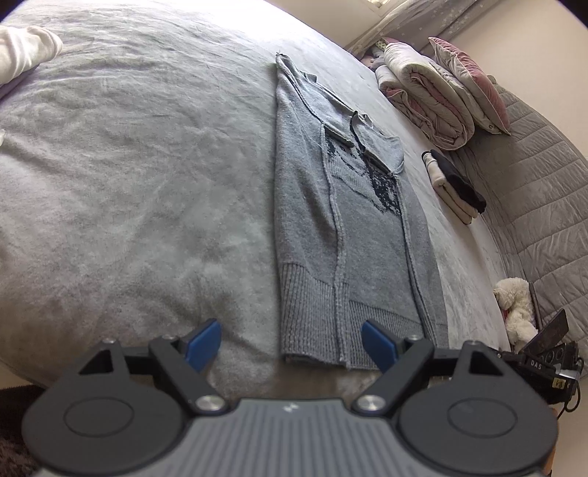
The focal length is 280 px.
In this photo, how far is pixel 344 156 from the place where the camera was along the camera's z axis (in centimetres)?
36.9

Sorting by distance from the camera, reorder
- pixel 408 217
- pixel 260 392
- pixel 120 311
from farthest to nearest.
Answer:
pixel 408 217 → pixel 260 392 → pixel 120 311

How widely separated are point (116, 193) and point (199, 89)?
0.181 metres

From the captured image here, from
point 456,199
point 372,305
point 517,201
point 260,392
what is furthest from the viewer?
point 517,201

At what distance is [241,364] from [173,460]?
4.55 inches

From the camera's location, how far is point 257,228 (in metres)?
0.212

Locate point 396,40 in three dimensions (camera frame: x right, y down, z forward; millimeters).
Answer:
(894, -1821, 1622)

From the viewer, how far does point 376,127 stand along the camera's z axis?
592 millimetres

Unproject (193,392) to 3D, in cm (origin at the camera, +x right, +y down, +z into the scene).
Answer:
(-2.5, 3.5, 6.2)

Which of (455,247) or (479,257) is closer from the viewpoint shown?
(455,247)

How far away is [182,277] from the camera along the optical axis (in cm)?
15.3

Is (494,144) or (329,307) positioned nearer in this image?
(329,307)

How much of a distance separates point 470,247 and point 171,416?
2.496ft

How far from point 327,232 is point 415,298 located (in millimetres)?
147

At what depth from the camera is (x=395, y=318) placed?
0.258 metres

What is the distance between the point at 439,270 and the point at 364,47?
2323 mm

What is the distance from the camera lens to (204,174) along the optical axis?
20.3 centimetres

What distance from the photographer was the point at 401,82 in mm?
947

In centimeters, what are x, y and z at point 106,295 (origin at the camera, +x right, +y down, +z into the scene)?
(-9.6, 2.0, 11.9)

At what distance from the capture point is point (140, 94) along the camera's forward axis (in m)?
0.197

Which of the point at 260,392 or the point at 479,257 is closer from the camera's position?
the point at 260,392

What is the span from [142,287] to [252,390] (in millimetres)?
87

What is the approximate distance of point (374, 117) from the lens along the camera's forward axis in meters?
0.631
